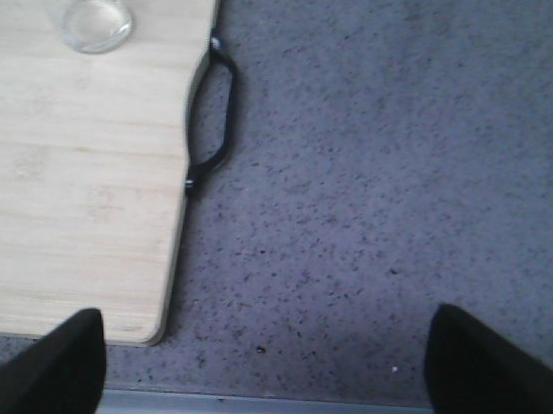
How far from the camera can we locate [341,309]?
0.859 feet

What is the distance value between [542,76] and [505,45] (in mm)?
32

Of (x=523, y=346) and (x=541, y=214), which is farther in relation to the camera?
(x=541, y=214)

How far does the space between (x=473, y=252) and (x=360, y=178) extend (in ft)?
0.245

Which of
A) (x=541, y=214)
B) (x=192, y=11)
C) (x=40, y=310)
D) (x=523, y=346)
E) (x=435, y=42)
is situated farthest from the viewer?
(x=435, y=42)

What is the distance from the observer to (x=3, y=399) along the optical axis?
0.075 meters

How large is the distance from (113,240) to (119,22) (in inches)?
5.22

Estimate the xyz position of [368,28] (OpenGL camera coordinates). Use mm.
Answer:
(63, 122, -339)

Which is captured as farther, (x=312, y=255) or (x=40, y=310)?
(x=312, y=255)

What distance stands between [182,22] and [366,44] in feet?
0.401

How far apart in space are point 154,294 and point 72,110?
120 mm

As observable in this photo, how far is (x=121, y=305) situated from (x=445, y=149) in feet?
0.678

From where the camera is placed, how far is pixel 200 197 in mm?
283

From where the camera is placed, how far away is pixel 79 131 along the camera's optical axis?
0.905 ft

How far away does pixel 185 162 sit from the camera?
271 mm

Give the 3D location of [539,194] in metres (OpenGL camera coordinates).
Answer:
(0.155, 0.007, -0.294)

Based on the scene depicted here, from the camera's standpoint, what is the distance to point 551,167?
11.85 inches

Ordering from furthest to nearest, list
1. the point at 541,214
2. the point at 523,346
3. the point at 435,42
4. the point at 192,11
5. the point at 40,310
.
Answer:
the point at 435,42 > the point at 192,11 > the point at 541,214 > the point at 523,346 > the point at 40,310

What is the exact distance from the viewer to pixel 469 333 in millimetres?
98

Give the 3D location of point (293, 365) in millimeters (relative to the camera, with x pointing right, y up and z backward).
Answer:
(9, -80, -250)

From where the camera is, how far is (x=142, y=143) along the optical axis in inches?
10.80

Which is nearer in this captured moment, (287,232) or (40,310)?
(40,310)

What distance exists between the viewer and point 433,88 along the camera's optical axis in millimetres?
321
